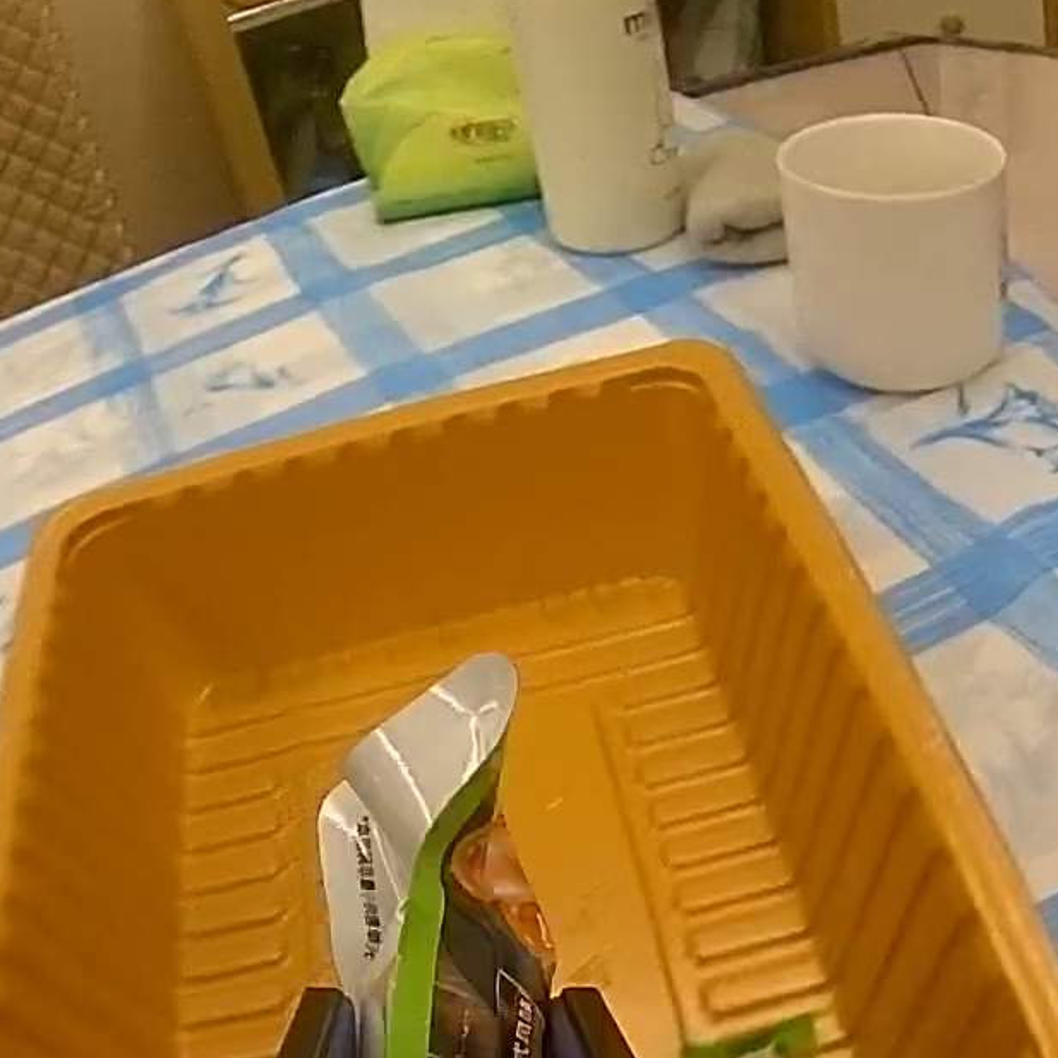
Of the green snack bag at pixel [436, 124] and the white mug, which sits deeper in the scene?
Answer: The green snack bag.
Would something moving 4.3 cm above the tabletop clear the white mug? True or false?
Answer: False.
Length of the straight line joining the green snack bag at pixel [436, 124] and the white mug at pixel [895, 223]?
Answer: Roughly 30.8 cm.
